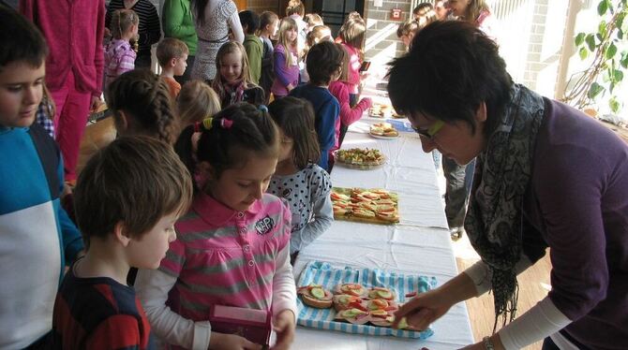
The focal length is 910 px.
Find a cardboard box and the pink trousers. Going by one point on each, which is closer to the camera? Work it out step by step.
Cardboard box: pixel (242, 323), depth ≈ 229.3 cm
Pink trousers: pixel (70, 123), depth ≈ 443.7 cm
Compare the depths: 229.3 < 443.7
Answer: cardboard box
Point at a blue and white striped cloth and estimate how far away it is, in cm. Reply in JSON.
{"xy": [367, 282], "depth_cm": 279.1}
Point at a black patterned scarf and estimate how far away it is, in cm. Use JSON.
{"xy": [504, 196], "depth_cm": 225.0}
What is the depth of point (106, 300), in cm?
197.5
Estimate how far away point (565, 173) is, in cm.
205.3
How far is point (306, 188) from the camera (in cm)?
309.2
